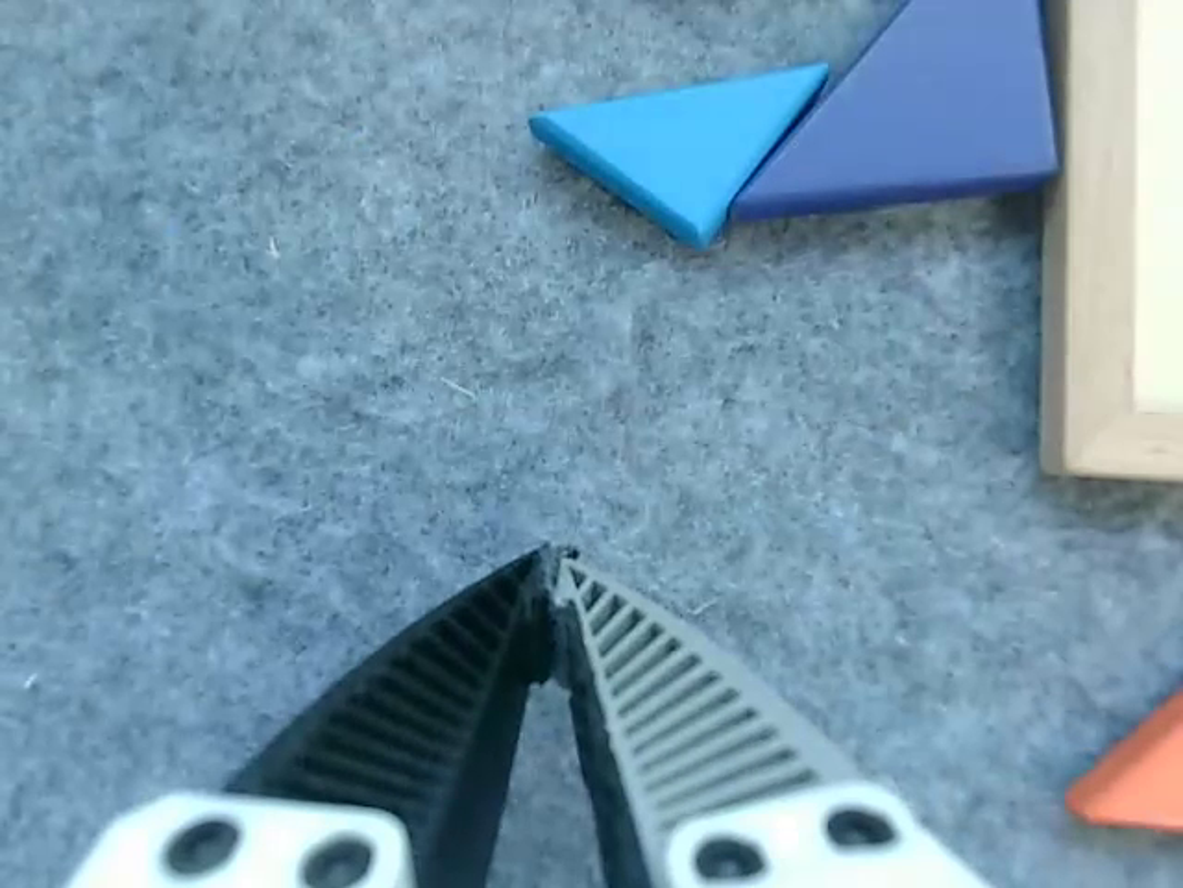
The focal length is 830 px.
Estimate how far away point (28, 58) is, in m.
0.149
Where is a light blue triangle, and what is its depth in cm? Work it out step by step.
Location: (684, 134)
Edges: (677, 89), (704, 246)
Apparent size = √((704 − 677)² + (246 − 89)²) = 159 px
Real size ≈ 2.4 cm
Distance from the camera = focal length × real size ÷ apparent size = 830 × 2.4 ÷ 159 = 12.5 cm
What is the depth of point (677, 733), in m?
0.088
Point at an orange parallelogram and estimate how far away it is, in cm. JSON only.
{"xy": [1137, 776], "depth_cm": 11.3}
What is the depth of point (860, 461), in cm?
12.8
